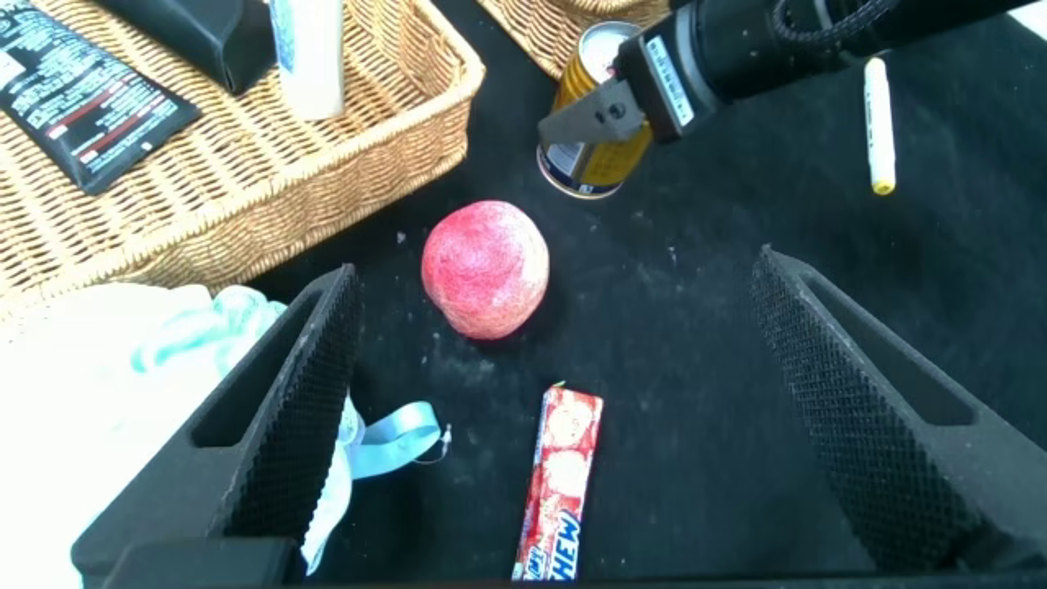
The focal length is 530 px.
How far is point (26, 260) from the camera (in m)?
0.264
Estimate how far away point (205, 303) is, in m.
0.209
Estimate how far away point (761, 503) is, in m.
0.293
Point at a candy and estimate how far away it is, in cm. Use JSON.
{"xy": [568, 424], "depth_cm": 27.3}
